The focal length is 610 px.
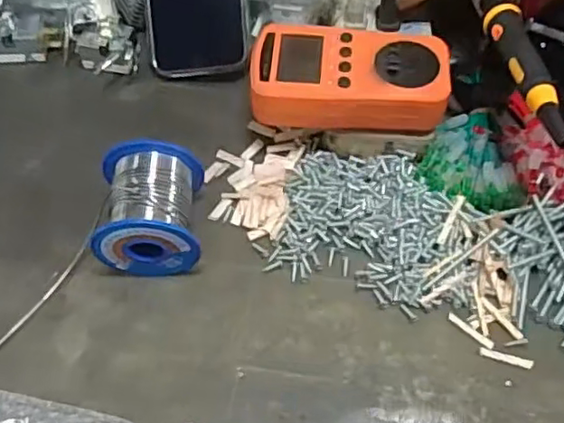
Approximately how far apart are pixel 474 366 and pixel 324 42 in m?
0.23

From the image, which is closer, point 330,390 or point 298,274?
point 330,390

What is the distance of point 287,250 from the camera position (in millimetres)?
394

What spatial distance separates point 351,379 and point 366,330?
32 mm

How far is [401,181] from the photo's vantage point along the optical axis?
0.42 m

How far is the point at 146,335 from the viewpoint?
371mm

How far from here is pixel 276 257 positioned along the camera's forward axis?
393mm

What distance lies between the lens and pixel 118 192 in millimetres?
370

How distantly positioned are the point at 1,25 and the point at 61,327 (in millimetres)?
250

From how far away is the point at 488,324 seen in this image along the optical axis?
37.0 cm

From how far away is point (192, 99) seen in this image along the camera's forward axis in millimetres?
485

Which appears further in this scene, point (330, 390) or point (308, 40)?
point (308, 40)

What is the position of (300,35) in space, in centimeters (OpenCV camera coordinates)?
(1.3, -11.8, 41.6)

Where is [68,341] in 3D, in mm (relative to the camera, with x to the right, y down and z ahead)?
(-129, 79, 363)

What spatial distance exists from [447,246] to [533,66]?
120 millimetres

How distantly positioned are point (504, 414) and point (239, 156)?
24.2cm

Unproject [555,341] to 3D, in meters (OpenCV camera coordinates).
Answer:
(0.168, 0.080, 0.365)

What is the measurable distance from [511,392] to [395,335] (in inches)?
2.92

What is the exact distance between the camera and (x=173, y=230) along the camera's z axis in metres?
0.35

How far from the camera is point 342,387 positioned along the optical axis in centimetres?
35.4
